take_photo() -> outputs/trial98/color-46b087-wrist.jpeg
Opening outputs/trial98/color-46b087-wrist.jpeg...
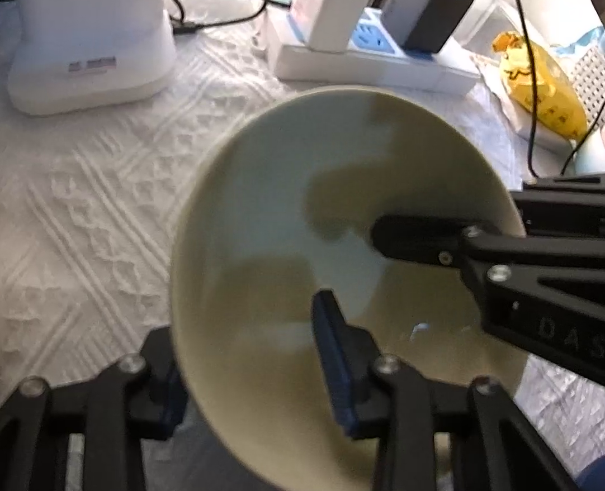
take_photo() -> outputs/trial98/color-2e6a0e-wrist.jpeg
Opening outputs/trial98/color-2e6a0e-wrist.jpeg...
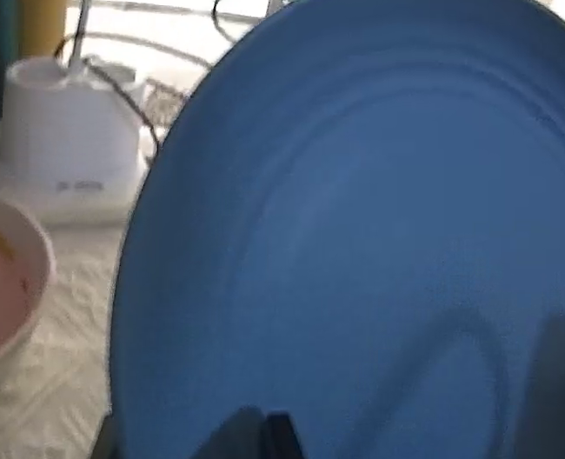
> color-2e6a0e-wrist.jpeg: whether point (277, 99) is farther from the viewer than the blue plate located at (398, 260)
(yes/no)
no
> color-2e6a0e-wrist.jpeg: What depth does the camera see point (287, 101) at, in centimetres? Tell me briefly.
Roughly 11.2 cm.
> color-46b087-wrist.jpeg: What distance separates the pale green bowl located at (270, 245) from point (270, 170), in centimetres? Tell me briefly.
About 2.9 cm.
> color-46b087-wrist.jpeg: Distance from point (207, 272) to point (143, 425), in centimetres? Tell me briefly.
My estimate is 4.5 cm.
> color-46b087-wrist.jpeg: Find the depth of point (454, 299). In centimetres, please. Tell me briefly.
It's 13.4 cm away.
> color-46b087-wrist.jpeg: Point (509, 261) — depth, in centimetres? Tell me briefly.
Its depth is about 9.1 cm.
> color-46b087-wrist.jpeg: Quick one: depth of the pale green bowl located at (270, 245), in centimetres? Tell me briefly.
Looks like 12.2 cm.
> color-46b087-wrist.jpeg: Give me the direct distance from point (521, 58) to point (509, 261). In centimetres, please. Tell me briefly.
Somewhere around 25.6 cm.
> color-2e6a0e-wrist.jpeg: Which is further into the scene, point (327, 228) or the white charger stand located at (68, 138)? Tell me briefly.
That would be the white charger stand located at (68, 138).
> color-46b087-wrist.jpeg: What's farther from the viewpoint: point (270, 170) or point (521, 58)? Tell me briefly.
Point (521, 58) lies farther out.
